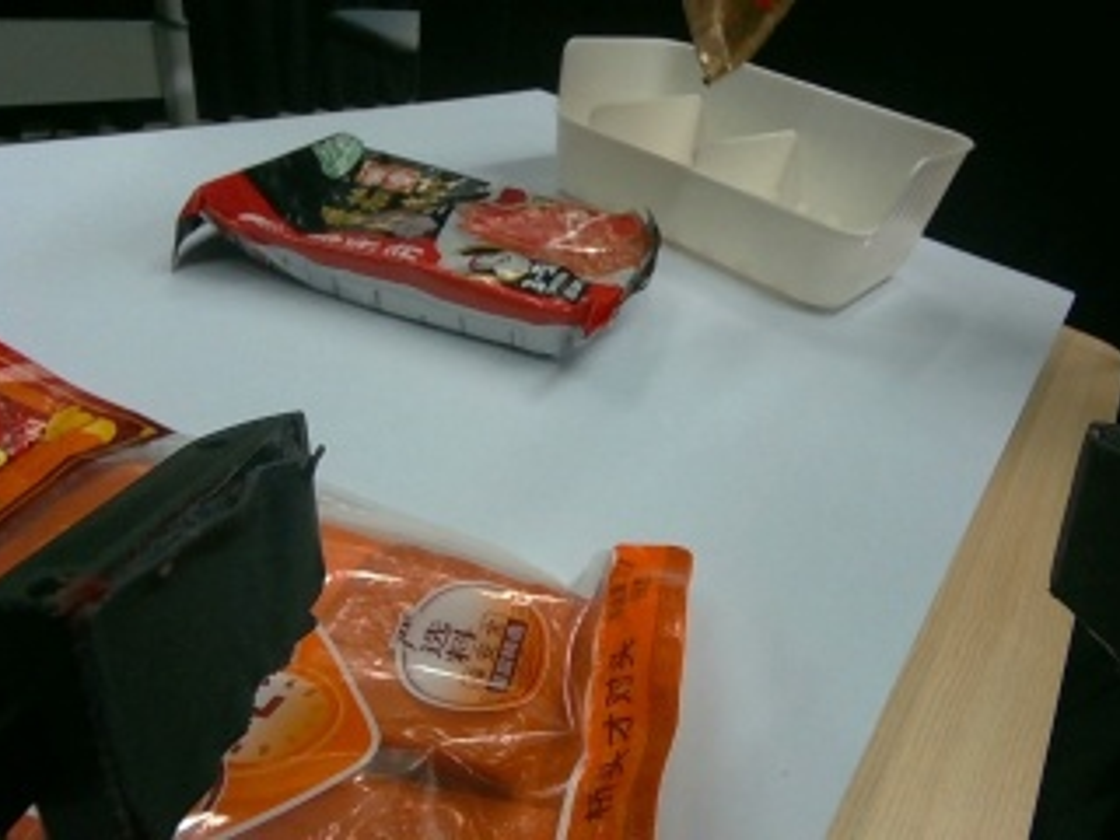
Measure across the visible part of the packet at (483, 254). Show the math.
Real span: about 19.2 cm
Endpoints: (208, 186), (636, 292)
Apparent span = sqrt((636 - 208)^2 + (292 - 186)^2) = 441 px
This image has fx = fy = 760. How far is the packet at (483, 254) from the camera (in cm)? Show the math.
Distance = focal length * real span / apparent span = 760 * 19.2 / 441 = 33.1 cm
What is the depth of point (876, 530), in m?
0.278
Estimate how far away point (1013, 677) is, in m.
0.258
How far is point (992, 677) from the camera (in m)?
0.256
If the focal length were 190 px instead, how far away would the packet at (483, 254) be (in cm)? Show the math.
Distance = focal length * real span / apparent span = 190 * 19.2 / 441 = 8.3 cm
